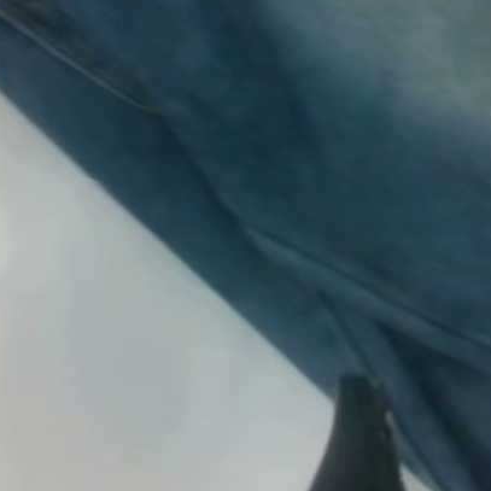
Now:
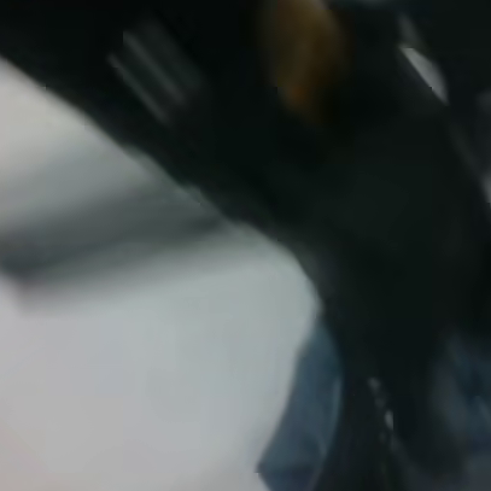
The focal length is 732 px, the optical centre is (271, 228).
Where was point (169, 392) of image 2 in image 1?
out of view
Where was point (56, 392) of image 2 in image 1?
out of view
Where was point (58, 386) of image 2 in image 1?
out of view
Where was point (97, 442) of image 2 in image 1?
out of view
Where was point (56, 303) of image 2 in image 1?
out of view
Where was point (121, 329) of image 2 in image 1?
out of view
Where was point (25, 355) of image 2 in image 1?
out of view
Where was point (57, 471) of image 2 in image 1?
out of view
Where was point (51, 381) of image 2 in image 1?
out of view
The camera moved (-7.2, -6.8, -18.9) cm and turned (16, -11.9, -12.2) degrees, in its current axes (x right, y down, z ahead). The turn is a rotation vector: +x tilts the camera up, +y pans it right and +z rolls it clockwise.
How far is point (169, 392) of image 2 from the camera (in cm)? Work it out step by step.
Match in image 1: out of view, so can't triangulate
Estimated depth ≈ 53.5 cm
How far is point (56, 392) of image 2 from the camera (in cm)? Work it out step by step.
Match in image 1: out of view, so can't triangulate
Estimated depth ≈ 56.7 cm
